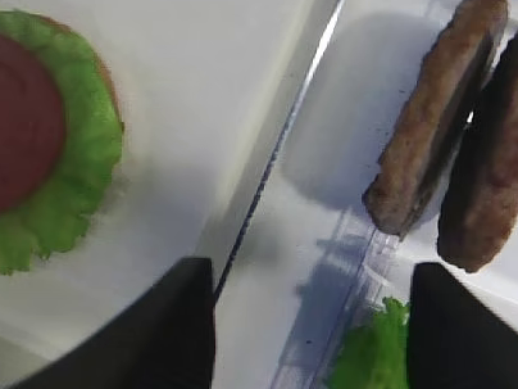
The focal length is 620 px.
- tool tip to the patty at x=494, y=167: 0.086 meters
